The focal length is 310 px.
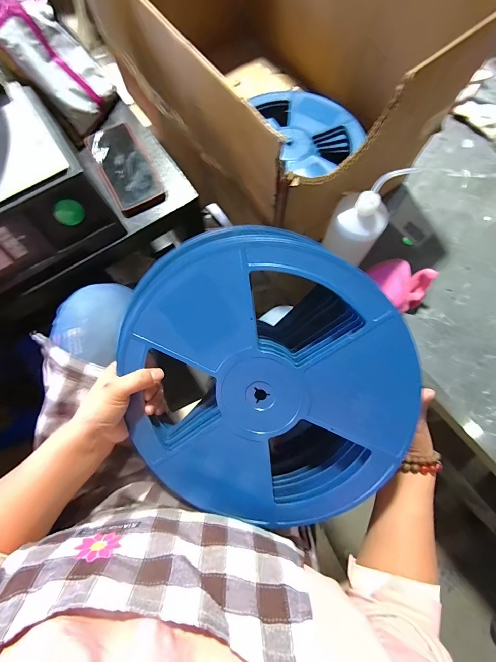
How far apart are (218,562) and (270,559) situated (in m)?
0.048

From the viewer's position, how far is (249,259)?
0.310 metres

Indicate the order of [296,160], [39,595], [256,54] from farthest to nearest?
[256,54] > [296,160] > [39,595]

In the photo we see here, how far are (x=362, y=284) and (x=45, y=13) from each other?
0.597 meters

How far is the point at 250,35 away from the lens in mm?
836

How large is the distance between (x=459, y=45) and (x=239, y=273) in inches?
16.87

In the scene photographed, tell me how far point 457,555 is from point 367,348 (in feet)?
3.774

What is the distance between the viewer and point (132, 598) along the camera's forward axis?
0.207 metres

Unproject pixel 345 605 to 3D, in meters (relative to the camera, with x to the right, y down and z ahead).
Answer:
(0.080, 0.223, 0.250)

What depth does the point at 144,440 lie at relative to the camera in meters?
0.363

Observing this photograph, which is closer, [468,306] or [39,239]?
[39,239]

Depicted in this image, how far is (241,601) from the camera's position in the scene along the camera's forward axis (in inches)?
9.23

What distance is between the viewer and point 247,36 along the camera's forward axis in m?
0.836

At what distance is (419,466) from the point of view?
38.4 centimetres

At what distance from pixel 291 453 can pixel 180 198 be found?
1.342 ft

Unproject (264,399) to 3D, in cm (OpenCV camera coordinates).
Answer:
(1.9, 7.5, 33.7)

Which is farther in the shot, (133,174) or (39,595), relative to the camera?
(133,174)

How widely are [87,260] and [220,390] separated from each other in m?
0.294

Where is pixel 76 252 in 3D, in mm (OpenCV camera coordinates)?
(-248, -114, 444)

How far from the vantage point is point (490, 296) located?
657mm

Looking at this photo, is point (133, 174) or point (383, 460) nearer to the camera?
point (383, 460)

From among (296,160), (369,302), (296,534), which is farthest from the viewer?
(296,160)

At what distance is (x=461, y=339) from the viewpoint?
635 mm
